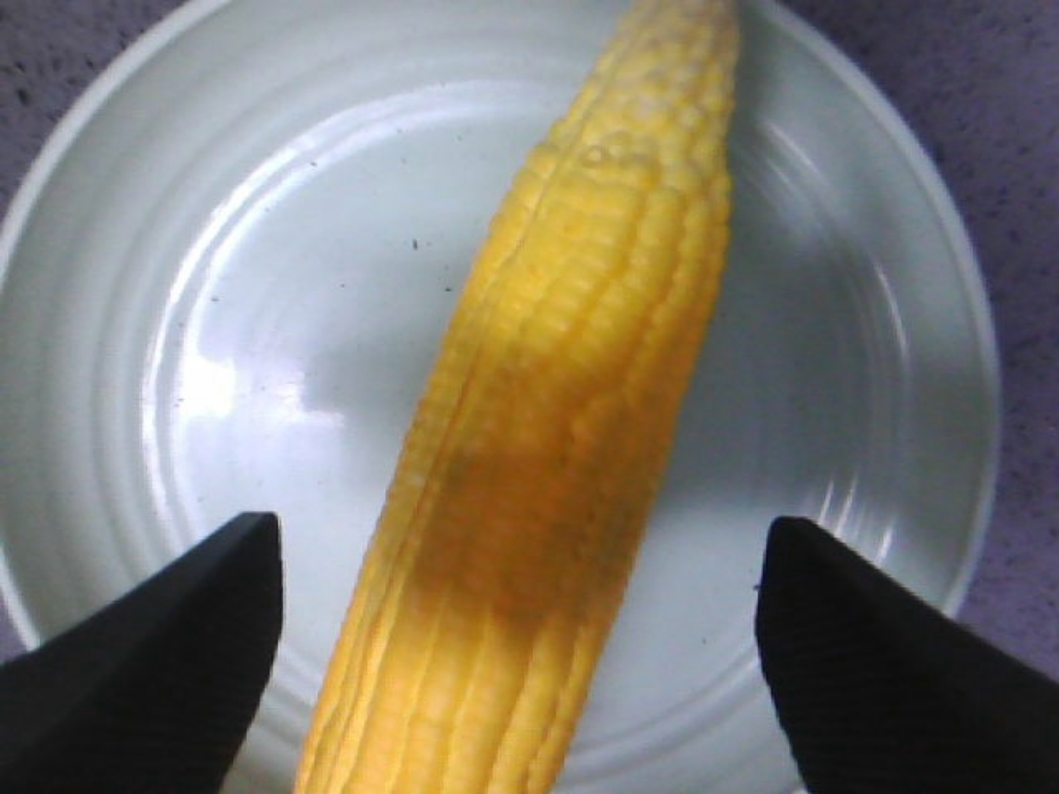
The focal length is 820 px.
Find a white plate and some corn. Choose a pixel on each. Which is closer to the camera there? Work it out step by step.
White plate: pixel (244, 232), depth ≈ 17.3 cm
Corn: pixel (490, 588), depth ≈ 13.2 cm
Comparison: 13.2 < 17.3
Closer: corn
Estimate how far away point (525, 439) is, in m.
0.130
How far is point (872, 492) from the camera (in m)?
0.180
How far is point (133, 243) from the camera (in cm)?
16.7
